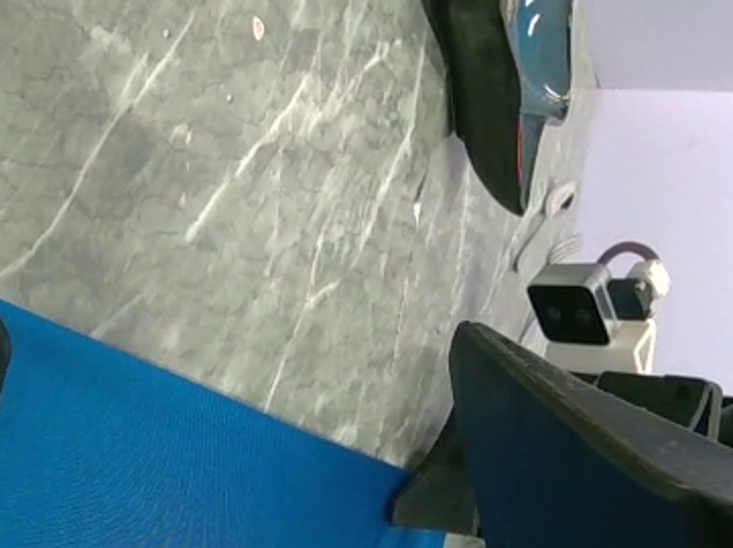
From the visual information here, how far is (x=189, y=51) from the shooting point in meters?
0.20

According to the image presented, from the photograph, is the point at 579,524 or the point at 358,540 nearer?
the point at 579,524

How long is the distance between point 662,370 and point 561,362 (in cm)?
51.9

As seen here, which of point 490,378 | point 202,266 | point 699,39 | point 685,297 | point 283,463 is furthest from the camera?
point 685,297

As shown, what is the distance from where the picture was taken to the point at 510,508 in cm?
12.1

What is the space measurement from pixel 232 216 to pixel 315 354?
0.285 feet

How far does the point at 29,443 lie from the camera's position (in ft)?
0.52

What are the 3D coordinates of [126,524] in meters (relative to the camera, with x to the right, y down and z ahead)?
(-0.061, 0.064, 0.197)

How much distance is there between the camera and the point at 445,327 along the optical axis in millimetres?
469

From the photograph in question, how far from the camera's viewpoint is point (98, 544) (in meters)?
0.19

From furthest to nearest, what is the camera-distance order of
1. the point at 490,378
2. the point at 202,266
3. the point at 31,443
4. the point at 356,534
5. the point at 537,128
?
the point at 537,128 > the point at 356,534 > the point at 202,266 > the point at 31,443 > the point at 490,378

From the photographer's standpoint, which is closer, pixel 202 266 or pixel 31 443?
pixel 31 443

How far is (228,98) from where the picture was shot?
0.710 feet

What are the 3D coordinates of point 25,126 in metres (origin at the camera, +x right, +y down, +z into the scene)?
(-0.067, -0.029, 0.148)

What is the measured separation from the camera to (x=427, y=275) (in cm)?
41.9

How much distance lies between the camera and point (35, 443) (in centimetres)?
16.1

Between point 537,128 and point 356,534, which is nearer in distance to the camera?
point 356,534

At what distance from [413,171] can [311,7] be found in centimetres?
13.1

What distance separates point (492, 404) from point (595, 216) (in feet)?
2.98

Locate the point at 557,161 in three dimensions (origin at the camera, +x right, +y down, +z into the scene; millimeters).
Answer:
(176, -106, 773)

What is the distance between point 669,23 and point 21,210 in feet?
2.56

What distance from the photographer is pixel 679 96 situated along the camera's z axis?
98.0cm

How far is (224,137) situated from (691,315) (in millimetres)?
834
